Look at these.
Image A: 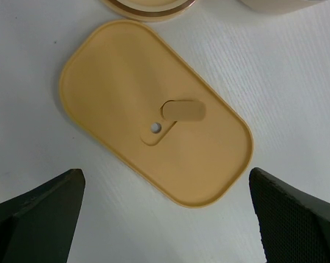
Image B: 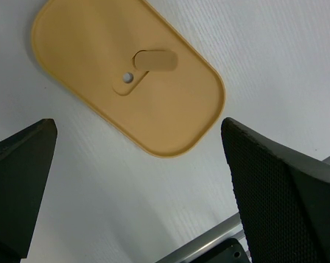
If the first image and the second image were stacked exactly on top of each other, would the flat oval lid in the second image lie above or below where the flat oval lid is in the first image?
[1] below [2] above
[2]
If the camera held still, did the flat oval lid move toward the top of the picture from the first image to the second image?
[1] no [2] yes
[2]
